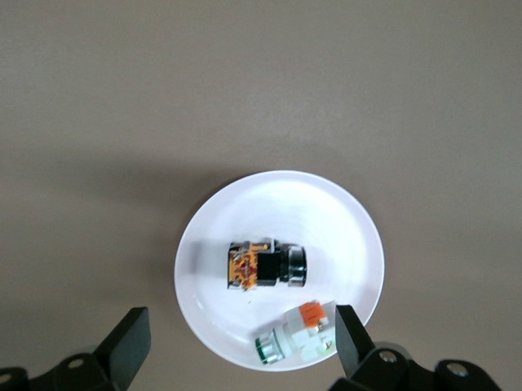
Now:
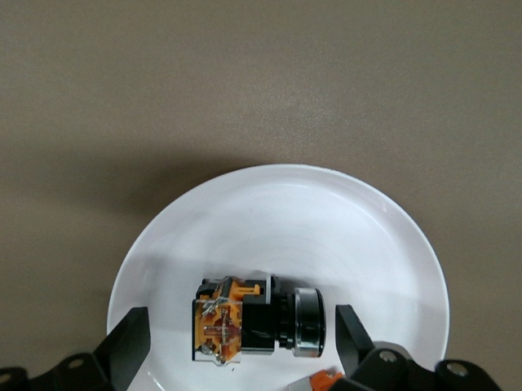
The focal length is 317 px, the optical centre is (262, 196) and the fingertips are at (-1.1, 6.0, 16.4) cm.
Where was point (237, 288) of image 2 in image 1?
[253, 246]
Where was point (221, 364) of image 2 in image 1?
[244, 291]
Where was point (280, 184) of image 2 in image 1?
[279, 182]
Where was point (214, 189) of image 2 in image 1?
[239, 186]
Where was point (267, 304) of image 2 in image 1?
[272, 253]
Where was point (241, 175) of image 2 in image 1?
[255, 177]
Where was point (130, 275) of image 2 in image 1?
[187, 240]
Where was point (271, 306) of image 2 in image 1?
[275, 255]
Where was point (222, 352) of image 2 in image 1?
[245, 283]
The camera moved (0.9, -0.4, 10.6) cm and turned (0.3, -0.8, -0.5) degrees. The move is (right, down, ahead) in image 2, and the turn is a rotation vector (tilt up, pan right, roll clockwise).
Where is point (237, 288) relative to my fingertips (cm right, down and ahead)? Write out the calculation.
In image 1: (253, 246)
Lens distortion: small
Corrected for the turn = (253, 246) rotated by (-0.3, 0.8, 0.5) degrees = (257, 248)
Disparity in y = 248 − 288 = -40 px
Pixels from centre = 248 − 196 = 52 px
Depth = (focal length × move down − pixels from centre × move ahead) / disparity = (317 × (-0.4) − 52 × 10.6) / (-40) = (-126.8 − 551.2) / (-40) = -678 / (-40) = 16.9 cm
Right of the camera = (x − centre x) × depth / focal length = (237 − 262) × 16.9 / 317 = -1.3 cm
Down from the camera = (y − centre y) × depth / focal length = (288 − 196) × 16.9 / 317 = 4.9 cm
From the fingertips = (right, down, depth) − fingertips = (-1.3, 4.9, 16.9) − (-1.1, 6.0, 16.4) = (-0.2, -1.1, 0.5) cm
Would the fingertips close on that exact spot? maybe
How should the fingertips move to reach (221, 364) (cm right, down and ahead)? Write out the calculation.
In image 1: (244, 291)
Lens distortion: small
Corrected for the turn = (244, 291) rotated by (-0.3, 0.8, 0.5) degrees = (248, 293)
Disparity in y = 293 − 364 = -71 px
Pixels from centre = 293 − 196 = 97 px
Depth = (focal length × move down − pixels from centre × move ahead) / disparity = (317 × (-0.4) − 97 × 10.6) / (-71) = (-126.8 − 1028.2) / (-71) = -1155 / (-71) = 16.3 cm
Right of the camera = (x − centre x) × depth / focal length = (221 − 262) × 16.3 / 317 = -2.1 cm
Down from the camera = (y − centre y) × depth / focal length = (364 − 196) × 16.3 / 317 = 8.6 cm
From the fingertips = (right, down, depth) − fingertips = (-2.1, 8.6, 16.3) − (-1.1, 6.0, 16.4) = (-1.0, 2.6, -0.1) cm
Would the fingertips close on that exact spot? no
